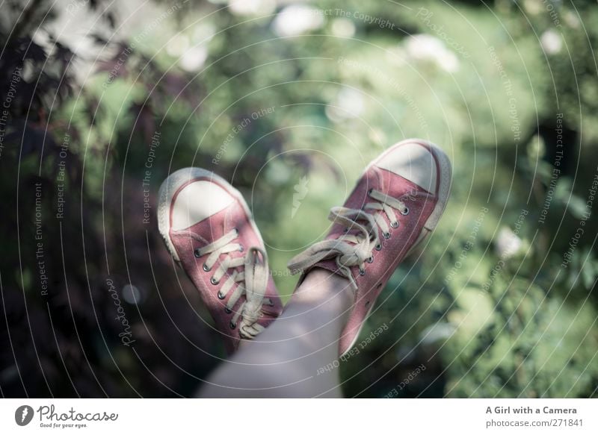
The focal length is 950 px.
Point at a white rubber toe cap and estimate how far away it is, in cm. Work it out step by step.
Pixel: (412, 165)
Edges: (386, 153), (436, 176)
Apparent span = sqrt((436 - 386)**2 + (176 - 153)**2) = 55 px
True span ~ 5.7 cm
Depth = focal length * true span / apparent span = 950 * 5.7 / 55 = 98.5 cm
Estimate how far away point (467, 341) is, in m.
1.046
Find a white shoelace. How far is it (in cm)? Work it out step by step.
Pixel: (355, 239)
Edges: (294, 274), (419, 193)
Apparent span = sqrt((419 - 294)**2 + (274 - 193)**2) = 149 px
True span ~ 15.0 cm
Depth = focal length * true span / apparent span = 950 * 15.0 / 149 = 95.6 cm
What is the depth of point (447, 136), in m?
1.154
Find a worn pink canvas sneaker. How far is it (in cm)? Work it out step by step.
Pixel: (381, 224)
Edges: (339, 352), (430, 143)
Apparent span = sqrt((430 - 339)**2 + (352 - 143)**2) = 228 px
True span ~ 23.5 cm
Depth = focal length * true span / apparent span = 950 * 23.5 / 228 = 97.9 cm
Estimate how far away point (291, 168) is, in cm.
113.2
